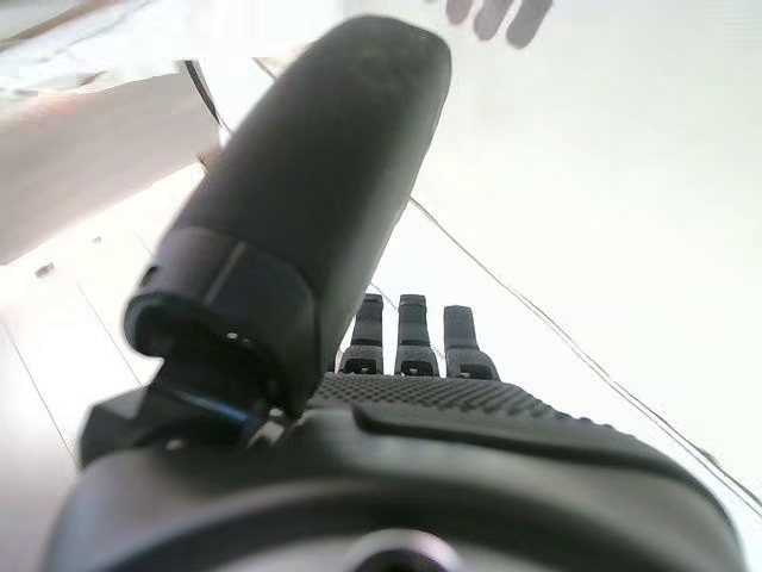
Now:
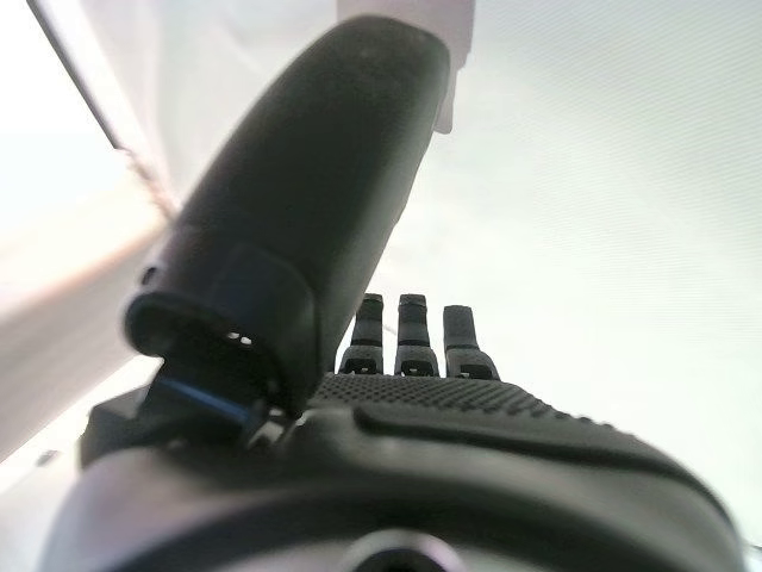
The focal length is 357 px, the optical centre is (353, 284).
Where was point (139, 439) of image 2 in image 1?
on the gripper
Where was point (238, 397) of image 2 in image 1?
on the gripper
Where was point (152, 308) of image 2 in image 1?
on the gripper
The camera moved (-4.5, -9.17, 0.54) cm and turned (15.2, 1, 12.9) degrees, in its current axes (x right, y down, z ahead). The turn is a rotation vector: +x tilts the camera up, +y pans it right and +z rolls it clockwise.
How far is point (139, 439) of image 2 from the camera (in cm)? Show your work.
In image 1: it moves with the camera, so can't triangulate
Depth ~ 5.3 cm
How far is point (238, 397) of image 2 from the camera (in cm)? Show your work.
In image 1: it moves with the camera, so can't triangulate
Depth ~ 5.3 cm
